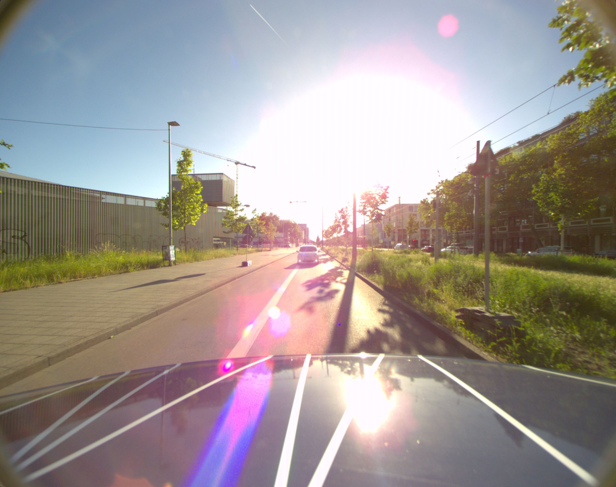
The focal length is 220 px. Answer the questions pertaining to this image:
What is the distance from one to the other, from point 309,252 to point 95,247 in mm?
16746

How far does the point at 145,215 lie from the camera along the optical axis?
21437 mm

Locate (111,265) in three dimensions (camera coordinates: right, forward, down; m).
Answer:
(-9.35, 10.22, 0.94)

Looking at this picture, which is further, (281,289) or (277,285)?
(277,285)

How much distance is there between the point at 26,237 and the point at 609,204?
5512 cm

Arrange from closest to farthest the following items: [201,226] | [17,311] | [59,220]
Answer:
[17,311]
[59,220]
[201,226]

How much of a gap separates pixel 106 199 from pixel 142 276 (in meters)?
12.6

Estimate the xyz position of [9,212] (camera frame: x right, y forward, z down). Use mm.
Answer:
(-17227, 12418, -1920)

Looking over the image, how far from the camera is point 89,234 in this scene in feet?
54.2

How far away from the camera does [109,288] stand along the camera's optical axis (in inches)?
301

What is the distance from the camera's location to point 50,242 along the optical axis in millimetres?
14251

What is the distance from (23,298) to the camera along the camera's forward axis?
6.22 m

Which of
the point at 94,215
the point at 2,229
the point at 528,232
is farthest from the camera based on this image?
the point at 528,232

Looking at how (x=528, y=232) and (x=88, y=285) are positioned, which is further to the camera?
(x=528, y=232)

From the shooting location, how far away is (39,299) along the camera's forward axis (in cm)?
612

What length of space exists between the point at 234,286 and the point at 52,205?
15.7 metres

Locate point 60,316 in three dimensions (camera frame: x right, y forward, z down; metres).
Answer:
(-5.50, 4.79, 1.57)

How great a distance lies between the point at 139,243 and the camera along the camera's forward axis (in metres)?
20.9

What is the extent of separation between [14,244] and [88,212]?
4552 mm

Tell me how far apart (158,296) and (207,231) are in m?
27.7

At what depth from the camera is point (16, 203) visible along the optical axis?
41.7ft

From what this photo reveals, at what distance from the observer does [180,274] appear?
1083 cm

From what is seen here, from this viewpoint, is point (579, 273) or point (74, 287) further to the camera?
point (579, 273)
